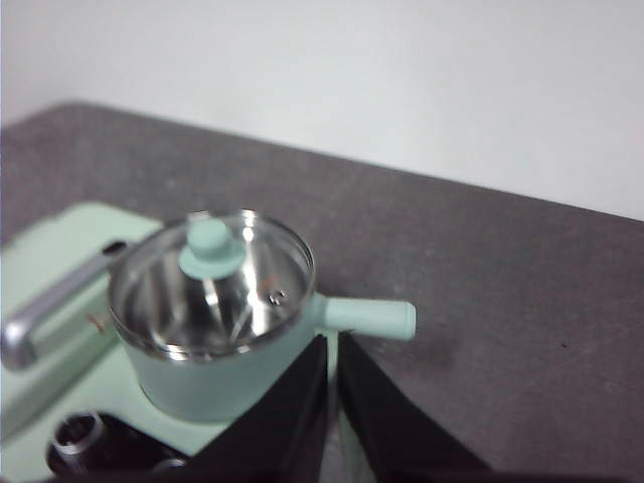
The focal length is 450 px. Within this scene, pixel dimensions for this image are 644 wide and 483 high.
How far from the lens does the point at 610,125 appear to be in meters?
0.615

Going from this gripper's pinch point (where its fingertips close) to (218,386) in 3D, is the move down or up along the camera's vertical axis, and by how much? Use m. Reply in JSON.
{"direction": "down", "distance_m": 0.075}

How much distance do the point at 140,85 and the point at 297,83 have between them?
1.183 ft

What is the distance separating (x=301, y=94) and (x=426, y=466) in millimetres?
772

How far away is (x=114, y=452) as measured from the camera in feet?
1.097

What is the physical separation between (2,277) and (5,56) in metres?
0.876

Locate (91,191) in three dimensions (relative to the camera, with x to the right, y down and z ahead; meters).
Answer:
(-0.374, -0.076, 0.713)

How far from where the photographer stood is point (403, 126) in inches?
29.13

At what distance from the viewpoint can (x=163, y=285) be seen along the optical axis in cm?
39.0

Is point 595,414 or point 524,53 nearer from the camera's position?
point 595,414

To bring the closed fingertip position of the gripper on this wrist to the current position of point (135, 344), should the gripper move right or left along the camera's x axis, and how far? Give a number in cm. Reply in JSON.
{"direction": "left", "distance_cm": 13.3}

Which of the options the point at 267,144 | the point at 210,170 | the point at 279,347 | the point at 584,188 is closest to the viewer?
the point at 279,347

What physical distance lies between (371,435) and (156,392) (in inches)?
12.44

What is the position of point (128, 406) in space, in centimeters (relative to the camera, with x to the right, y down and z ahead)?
(-16.2, 13.3, 36.6)

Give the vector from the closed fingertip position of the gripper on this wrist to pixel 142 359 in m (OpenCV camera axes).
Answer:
(-0.133, 0.054, 0.196)

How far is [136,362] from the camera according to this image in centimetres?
33.5

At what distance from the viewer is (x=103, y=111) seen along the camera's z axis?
0.959 meters

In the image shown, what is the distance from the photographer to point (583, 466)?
1.274 feet

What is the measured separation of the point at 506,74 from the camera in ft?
2.074

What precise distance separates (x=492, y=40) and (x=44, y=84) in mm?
970

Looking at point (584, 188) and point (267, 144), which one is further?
point (267, 144)

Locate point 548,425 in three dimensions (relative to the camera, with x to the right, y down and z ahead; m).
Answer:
(0.200, 0.169, 0.417)

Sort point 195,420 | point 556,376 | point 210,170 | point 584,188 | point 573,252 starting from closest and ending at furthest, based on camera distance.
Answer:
point 195,420 < point 556,376 < point 573,252 < point 584,188 < point 210,170

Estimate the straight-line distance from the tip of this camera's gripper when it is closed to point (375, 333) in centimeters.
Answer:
24.8

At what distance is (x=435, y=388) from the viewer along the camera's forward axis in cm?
44.5

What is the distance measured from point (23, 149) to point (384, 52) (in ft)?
2.165
